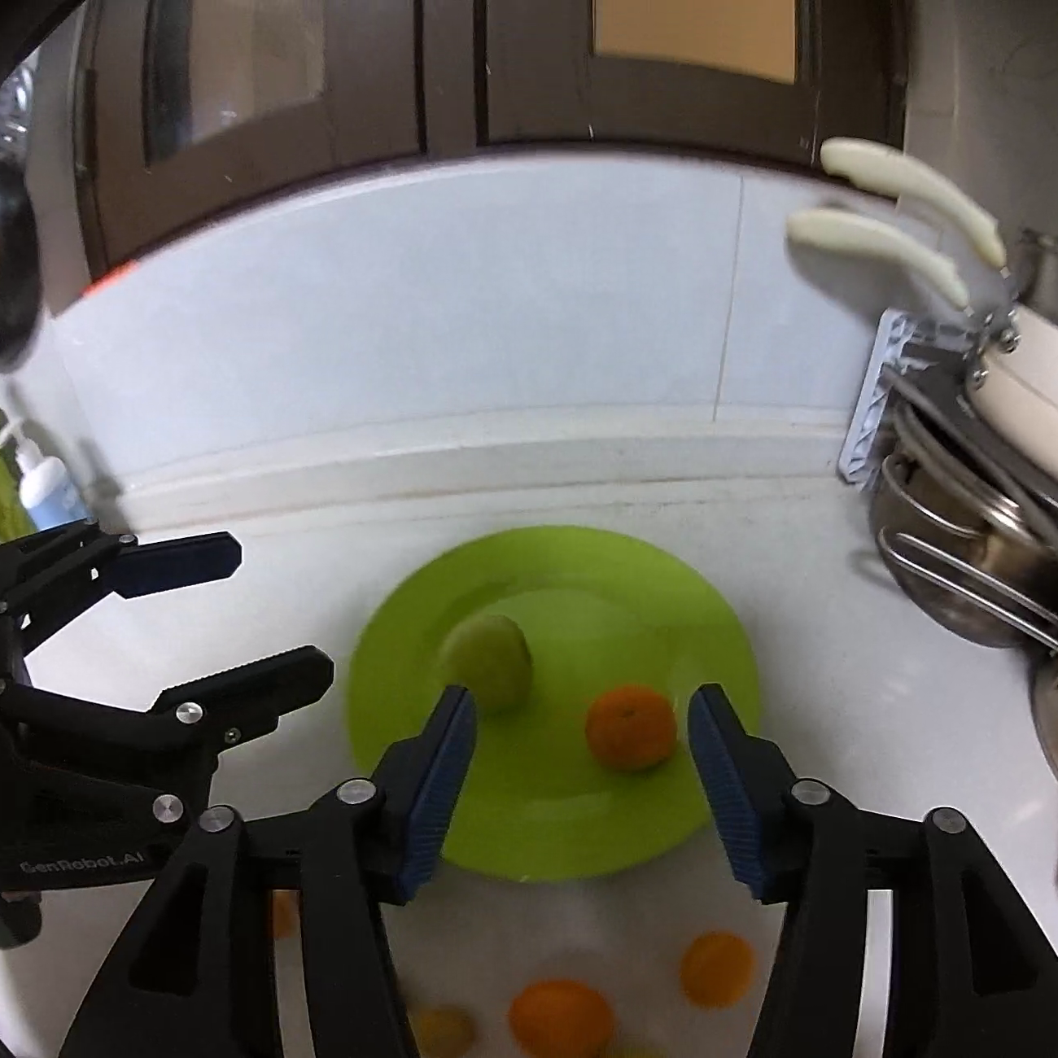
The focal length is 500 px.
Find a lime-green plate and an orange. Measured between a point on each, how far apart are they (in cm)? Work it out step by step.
Lime-green plate: pixel (609, 611), depth: about 30.5 cm
Orange: pixel (631, 721), depth: about 21.7 cm
Offset in the image plane: about 4.2 cm
Depth offset = 30.5 - 21.7 = 8.8 cm
Total distance = sqrt(offset in the image plane^2 + depth offset^2) = sqrt(4.2^2 + 8.8^2) = 9.8 cm
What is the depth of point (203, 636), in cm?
28.9
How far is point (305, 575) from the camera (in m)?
0.333
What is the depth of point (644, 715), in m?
0.218
